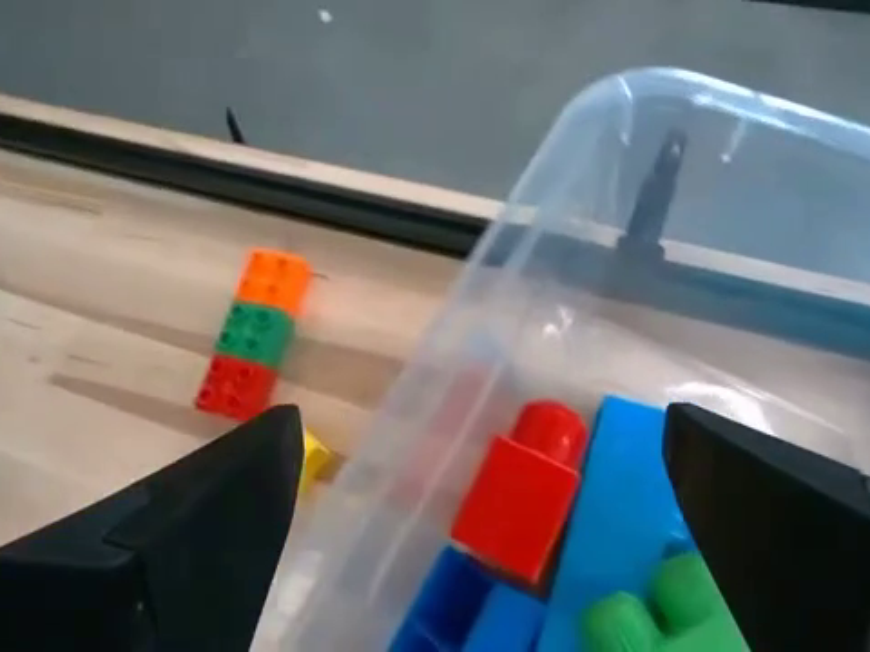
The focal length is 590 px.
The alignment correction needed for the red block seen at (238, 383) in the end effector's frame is 4.5 in left and 3.2 in down.
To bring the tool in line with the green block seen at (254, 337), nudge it left.
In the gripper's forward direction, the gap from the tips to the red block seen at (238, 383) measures 7.2 in.
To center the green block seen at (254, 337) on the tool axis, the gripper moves 4.2 in left and 2.4 in down.
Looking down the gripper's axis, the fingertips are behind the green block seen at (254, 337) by 7.9 in.
